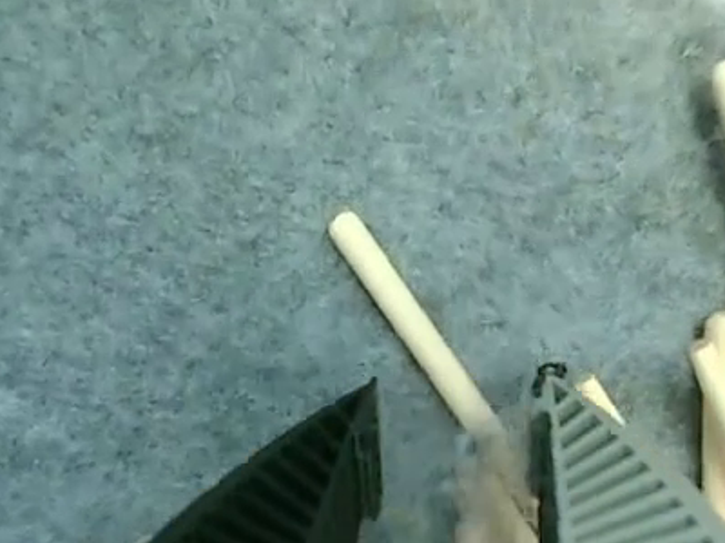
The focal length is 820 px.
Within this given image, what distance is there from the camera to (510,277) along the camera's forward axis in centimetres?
13.7

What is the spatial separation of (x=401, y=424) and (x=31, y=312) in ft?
0.216

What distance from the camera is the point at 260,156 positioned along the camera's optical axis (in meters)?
0.136

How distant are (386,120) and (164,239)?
42mm

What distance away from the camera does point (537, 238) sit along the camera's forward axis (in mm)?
136

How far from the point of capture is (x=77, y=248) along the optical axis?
0.141 meters

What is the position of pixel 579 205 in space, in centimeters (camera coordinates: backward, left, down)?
(-13.4, -3.6, -1.1)

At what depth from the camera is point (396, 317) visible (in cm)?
13.7

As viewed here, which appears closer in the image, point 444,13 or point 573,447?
point 573,447

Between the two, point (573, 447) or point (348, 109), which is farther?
point (348, 109)

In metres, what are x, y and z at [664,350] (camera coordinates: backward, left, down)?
(-0.138, -0.052, 0.014)

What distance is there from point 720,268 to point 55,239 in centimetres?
11.2

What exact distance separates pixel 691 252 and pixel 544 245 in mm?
25

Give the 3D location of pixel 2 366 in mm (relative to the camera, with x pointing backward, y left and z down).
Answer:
(-146, 62, 16)

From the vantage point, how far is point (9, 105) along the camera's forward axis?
13.7 centimetres

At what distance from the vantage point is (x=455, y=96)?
0.132m

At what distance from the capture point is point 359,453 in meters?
0.122

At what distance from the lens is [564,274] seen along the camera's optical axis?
0.448ft

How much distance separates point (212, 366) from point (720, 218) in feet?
0.295

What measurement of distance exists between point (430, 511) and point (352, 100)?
0.074m
